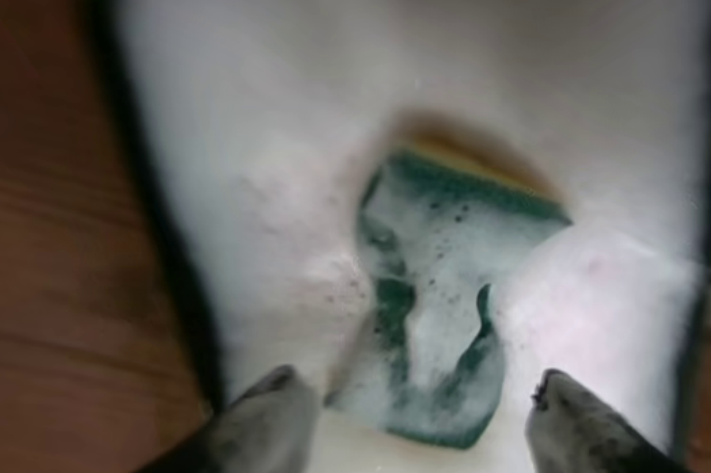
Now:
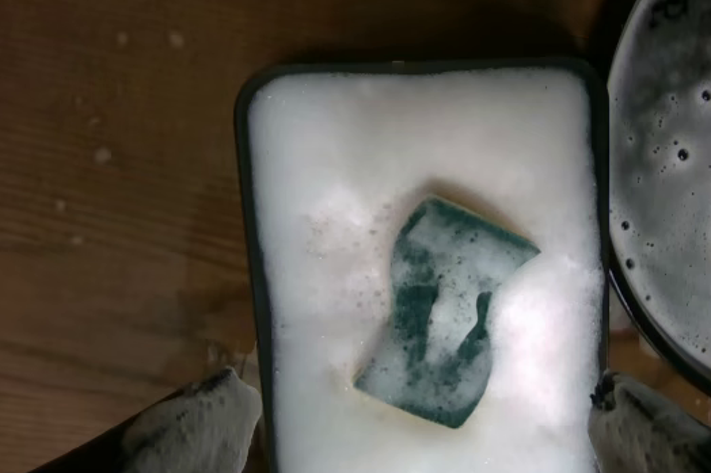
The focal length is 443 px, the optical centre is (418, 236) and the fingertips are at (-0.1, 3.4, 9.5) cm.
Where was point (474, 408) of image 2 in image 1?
[487, 424]
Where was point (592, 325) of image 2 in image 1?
[671, 328]
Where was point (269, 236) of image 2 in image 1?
[185, 209]
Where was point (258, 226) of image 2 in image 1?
[163, 198]
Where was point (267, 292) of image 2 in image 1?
[197, 285]
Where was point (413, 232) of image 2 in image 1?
[372, 206]
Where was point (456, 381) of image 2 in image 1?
[459, 401]
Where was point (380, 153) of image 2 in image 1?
[336, 81]
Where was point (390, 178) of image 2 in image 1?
[356, 115]
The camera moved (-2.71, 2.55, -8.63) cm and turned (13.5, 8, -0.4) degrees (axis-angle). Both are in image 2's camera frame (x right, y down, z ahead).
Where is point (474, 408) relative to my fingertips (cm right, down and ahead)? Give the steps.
In image 1: (487, 424)
Lens distortion: small
Corrected for the turn = (487, 424) rotated by (-13.5, -8, 0.4) degrees = (428, 561)
Shift in y = 561 − 408 = 153 px
Pixels from centre = 561 − 236 = 325 px
Depth = (focal length × move down − pixels from centre × move ahead) ÷ shift = (443 × 2.55 − 325 × (-8.63)) ÷ 153 = (1129.65 − (-2804.75)) ÷ 153 = 3934.4 ÷ 153 = 25.7 cm
Right of the camera = (x − centre x) × depth ÷ focal length = (474 − 418) × 25.7 ÷ 443 = 3.2 cm
Down from the camera = (y − centre y) × depth ÷ focal length = (408 − 236) × 25.7 ÷ 443 = 10.0 cm
From the fingertips = (right, down, depth) − fingertips = (3.2, 10.0, 25.7) − (-0.1, 3.4, 9.5) = (3.3, 6.6, 16.2) cm
Between the fingers? no
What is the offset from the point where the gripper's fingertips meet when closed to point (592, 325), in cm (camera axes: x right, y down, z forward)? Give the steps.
In image 1: (671, 328)
Lens distortion: small
Corrected for the turn = (671, 328) rotated by (-13.5, -8, 0.4) degrees = (609, 436)
Shift in y = 436 − 325 = 111 px
Pixels from centre = 436 − 236 = 200 px
Depth = (focal length × move down − pixels from centre × move ahead) ÷ shift = (443 × 2.55 − 200 × (-8.63)) ÷ 111 = (1129.65 − (-1726)) ÷ 111 = 2855.65 ÷ 111 = 25.7 cm
Right of the camera = (x − centre x) × depth ÷ focal length = (592 − 418) × 25.7 ÷ 443 = 10.1 cm
Down from the camera = (y − centre y) × depth ÷ focal length = (325 − 236) × 25.7 ÷ 443 = 5.2 cm
From the fingertips = (right, down, depth) − fingertips = (10.1, 5.2, 25.7) − (-0.1, 3.4, 9.5) = (10.2, 1.8, 16.2) cm
Between the fingers? no
